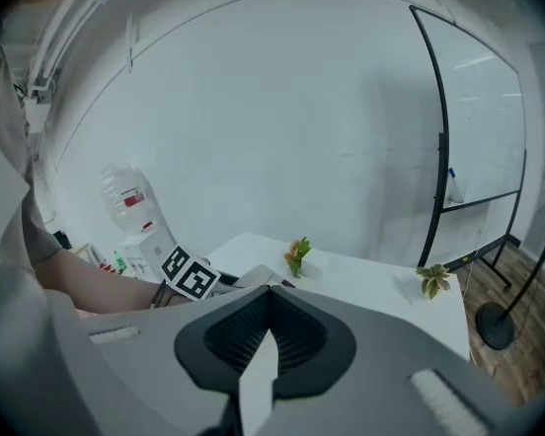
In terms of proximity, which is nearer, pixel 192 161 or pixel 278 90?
pixel 278 90

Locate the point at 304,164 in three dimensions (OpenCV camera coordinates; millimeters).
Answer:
(163, -273, 722)

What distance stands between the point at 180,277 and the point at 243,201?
26.16 inches

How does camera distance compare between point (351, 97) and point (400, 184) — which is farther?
point (400, 184)

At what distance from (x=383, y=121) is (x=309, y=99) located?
0.399 m

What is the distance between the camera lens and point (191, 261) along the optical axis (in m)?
0.221

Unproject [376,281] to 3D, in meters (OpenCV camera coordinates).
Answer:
(0.290, 0.180, 0.350)

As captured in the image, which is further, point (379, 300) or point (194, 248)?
point (194, 248)

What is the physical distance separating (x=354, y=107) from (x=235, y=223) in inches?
36.26

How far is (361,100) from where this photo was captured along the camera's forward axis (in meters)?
0.549

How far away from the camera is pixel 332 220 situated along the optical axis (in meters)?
0.830

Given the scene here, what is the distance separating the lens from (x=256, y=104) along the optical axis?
62.4 cm

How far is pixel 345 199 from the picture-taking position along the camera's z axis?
2.529 ft

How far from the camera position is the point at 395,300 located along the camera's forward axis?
281 mm

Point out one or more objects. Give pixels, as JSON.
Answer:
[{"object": "whiteboard stand", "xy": [440, 162]}]

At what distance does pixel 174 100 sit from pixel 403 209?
4.985 feet

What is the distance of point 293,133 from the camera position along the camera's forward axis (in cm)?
66.7

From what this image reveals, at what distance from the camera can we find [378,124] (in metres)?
0.585
